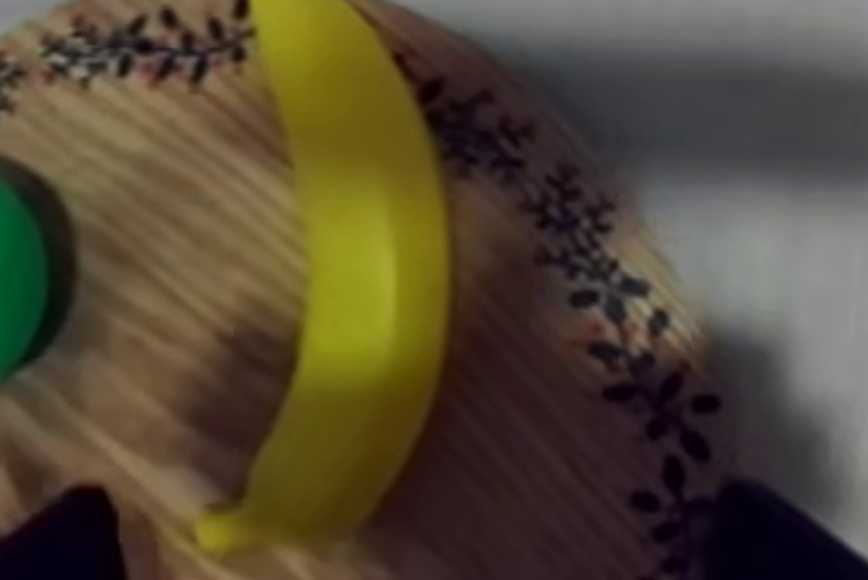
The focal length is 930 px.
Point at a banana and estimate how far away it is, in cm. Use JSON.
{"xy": [366, 175], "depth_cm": 19.5}
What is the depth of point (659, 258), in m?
0.21
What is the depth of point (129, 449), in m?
0.25
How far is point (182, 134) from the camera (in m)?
0.24
